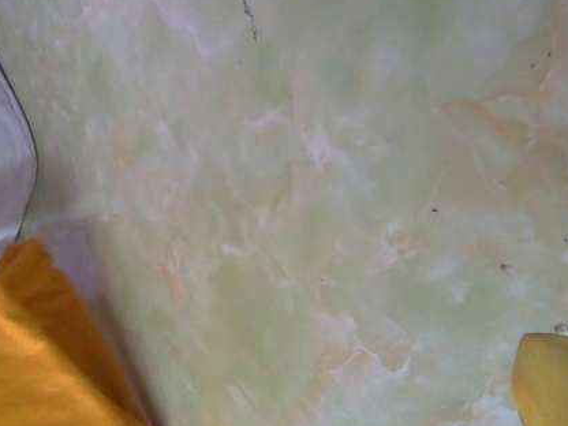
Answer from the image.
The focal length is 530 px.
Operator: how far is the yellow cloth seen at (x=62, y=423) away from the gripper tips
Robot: Around 12.4 inches to the yellow cloth seen at (x=62, y=423).
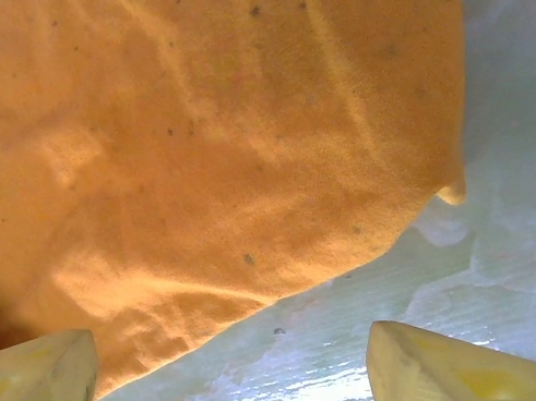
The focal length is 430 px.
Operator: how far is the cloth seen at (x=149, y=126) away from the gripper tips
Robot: Around 4.0 inches to the cloth seen at (x=149, y=126).
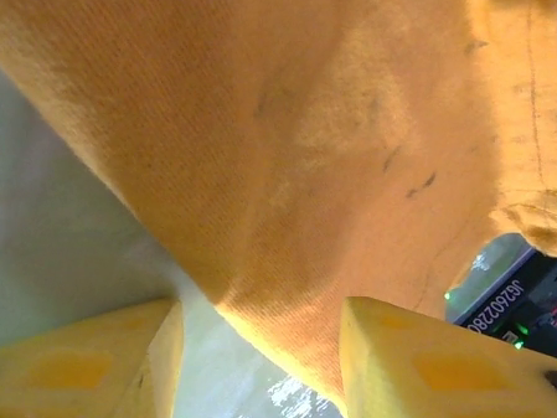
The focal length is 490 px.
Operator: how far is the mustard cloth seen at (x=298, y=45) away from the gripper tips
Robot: Around 1.9 inches to the mustard cloth seen at (x=298, y=45).
